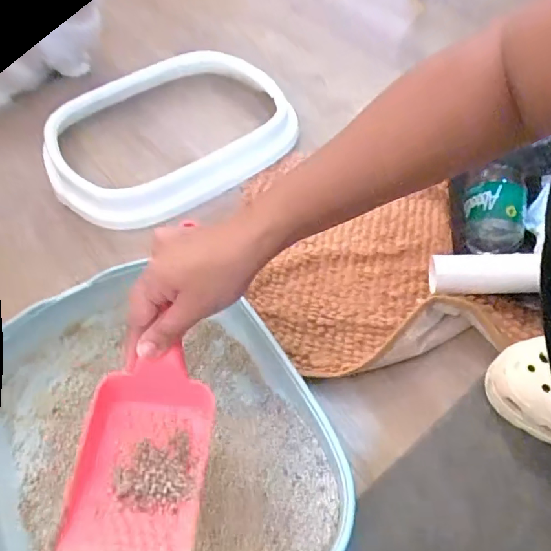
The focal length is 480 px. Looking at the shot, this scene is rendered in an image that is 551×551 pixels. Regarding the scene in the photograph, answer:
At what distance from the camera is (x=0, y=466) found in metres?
0.493

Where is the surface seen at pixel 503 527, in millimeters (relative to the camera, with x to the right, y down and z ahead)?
(211, 233, 445)

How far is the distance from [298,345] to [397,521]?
8.11 inches

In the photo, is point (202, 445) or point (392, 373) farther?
point (392, 373)

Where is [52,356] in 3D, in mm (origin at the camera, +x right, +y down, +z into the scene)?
(-253, 92, 544)

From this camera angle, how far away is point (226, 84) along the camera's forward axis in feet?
2.965

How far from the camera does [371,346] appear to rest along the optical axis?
21.91 inches

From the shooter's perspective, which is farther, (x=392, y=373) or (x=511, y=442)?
(x=392, y=373)

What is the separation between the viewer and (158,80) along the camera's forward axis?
89.7cm

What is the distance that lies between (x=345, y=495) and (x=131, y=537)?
0.632ft

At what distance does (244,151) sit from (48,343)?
378 millimetres

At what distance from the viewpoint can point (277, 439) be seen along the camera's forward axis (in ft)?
1.540

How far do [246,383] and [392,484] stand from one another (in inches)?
7.10

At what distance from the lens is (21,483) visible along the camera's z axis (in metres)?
0.485

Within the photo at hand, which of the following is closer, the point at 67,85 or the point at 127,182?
the point at 127,182

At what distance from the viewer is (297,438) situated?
0.474m

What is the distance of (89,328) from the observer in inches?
22.65

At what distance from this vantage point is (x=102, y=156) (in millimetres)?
743

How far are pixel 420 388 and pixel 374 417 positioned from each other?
6.6cm

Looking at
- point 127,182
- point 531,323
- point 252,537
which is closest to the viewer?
point 252,537

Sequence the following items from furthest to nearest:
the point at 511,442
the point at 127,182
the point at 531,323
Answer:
the point at 127,182, the point at 531,323, the point at 511,442

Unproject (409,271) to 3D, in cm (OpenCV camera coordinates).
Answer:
(17.0, -0.5, 61.1)

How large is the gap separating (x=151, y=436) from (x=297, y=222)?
192 millimetres
